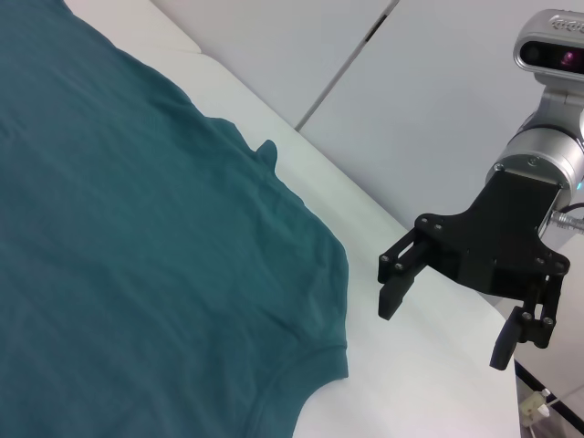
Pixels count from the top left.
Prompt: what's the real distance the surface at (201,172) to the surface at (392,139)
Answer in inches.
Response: 14.9 inches.

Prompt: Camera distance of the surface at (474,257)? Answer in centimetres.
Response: 34.6 centimetres.

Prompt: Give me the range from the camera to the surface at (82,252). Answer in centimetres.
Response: 32.2 centimetres.

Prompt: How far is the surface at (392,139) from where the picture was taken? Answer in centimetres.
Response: 79.1 centimetres.

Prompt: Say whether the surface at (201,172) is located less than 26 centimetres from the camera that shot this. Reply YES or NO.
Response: NO.

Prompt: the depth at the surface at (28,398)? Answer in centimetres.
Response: 23.5 centimetres.

